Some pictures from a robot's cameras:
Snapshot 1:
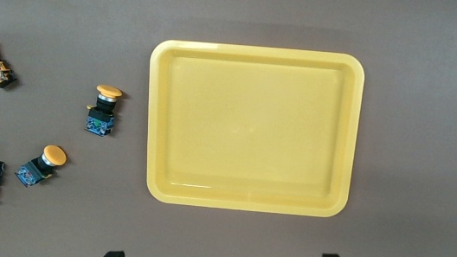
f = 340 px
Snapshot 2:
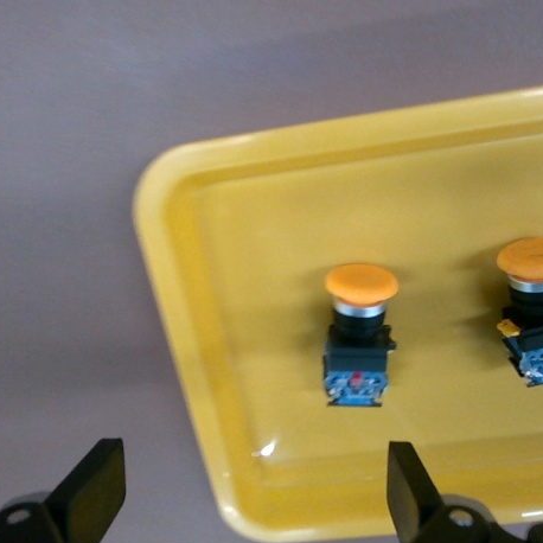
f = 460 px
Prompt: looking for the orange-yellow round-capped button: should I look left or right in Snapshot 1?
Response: left

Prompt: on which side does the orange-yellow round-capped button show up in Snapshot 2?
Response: right

